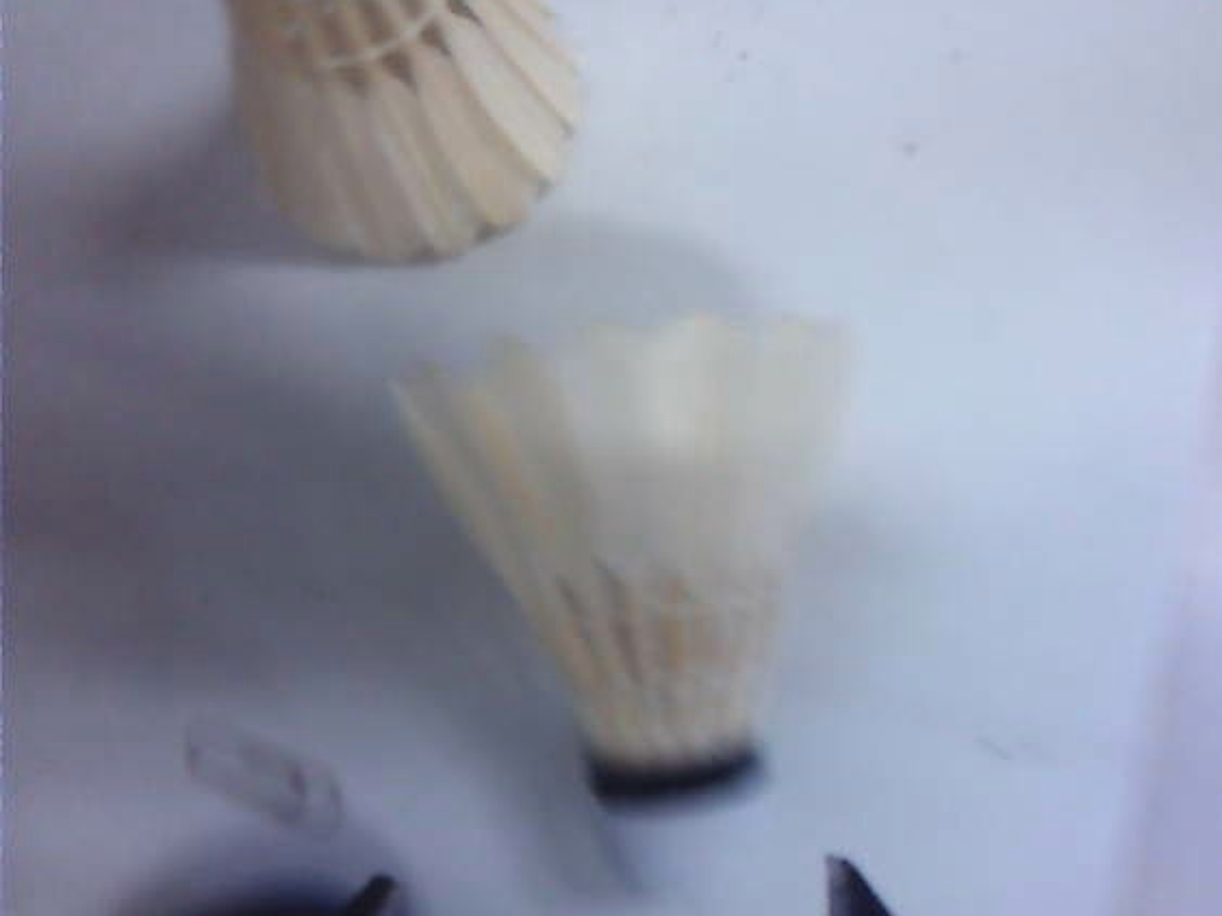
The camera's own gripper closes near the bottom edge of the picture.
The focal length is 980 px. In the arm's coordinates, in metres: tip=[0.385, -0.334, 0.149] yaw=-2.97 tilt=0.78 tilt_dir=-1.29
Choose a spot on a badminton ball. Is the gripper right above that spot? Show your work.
Badminton ball: pixel (413, 103)
Going straight down, the gripper lands at: (695, 847)
Offset right in the picture ~ -0.042 m
Offset up in the picture ~ 0.110 m
Picture right, in the arm's axes = (cos(yaw), sin(yaw)) = (cos(-2.97), sin(-2.97)) = (-0.985, -0.171)
Picture up, in the arm's axes = (-sin(yaw), cos(yaw)) = (0.171, -0.985)
Move = offset right * picture right + offset up * picture up = -0.042 * (-0.985, -0.171) + 0.110 * (0.171, -0.985) = (0.060, -0.101) m
Target = tip + move = (0.385, -0.334) + (0.060, -0.101) = (0.445, -0.435) m
Distance to move = sqrt(0.060**2 + (-0.101)**2) = 0.117 m
Lined up (within 0.02 m)? 0.117 >= 0.02, so no
